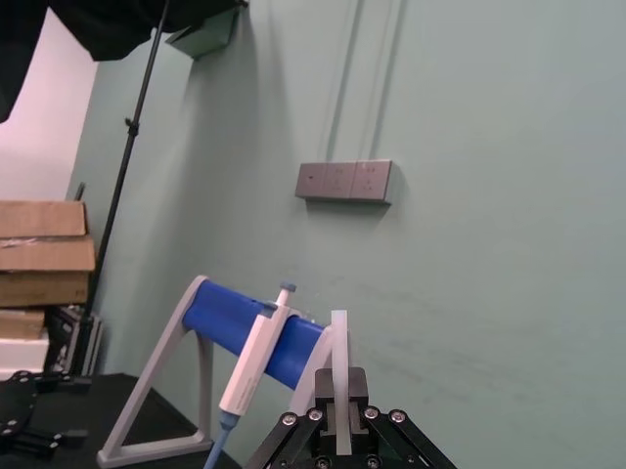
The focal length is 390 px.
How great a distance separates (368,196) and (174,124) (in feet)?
3.586

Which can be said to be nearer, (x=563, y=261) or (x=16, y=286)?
(x=563, y=261)

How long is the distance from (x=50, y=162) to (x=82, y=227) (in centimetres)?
94.0

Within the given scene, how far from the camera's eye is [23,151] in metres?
2.246

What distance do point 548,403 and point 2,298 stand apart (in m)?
1.928

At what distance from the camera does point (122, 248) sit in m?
1.694

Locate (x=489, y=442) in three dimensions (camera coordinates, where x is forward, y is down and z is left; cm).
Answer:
(62.1, 32.8, -28.1)

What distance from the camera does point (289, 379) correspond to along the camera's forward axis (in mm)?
393

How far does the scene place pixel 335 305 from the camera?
87.7cm

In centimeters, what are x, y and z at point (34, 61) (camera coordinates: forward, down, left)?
(221.4, -104.4, 163.6)

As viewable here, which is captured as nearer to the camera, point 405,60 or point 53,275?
point 405,60

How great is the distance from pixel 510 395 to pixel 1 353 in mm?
1785

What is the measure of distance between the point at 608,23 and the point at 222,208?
3.356ft

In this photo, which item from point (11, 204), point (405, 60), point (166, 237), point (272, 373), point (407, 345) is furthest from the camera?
point (11, 204)

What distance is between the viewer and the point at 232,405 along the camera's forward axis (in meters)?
0.389

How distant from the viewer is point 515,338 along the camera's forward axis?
2.049 feet

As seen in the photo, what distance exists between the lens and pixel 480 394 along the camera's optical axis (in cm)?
64.3

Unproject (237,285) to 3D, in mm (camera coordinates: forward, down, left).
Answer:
(1117, 131, 231)

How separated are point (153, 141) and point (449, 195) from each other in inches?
55.12

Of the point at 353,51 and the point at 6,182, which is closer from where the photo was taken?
the point at 353,51

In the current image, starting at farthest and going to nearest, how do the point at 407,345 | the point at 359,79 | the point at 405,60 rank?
the point at 359,79 > the point at 405,60 > the point at 407,345

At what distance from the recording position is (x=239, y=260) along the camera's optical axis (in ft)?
3.724

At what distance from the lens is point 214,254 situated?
1220 mm
